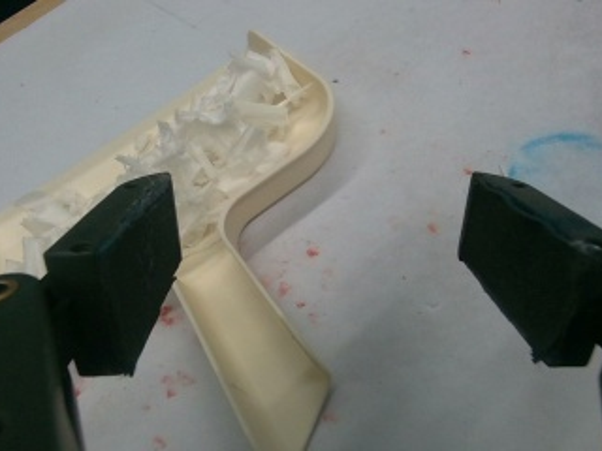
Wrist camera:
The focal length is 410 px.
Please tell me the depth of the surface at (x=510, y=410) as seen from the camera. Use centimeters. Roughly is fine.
11 cm or so.
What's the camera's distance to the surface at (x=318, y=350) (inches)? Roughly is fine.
Somewhere near 5 in.
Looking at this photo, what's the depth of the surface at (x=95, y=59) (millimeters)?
Estimated at 274 mm.
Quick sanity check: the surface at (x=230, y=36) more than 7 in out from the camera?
yes
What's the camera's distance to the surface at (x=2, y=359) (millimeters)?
Close to 55 mm.
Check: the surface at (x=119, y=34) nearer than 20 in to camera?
yes
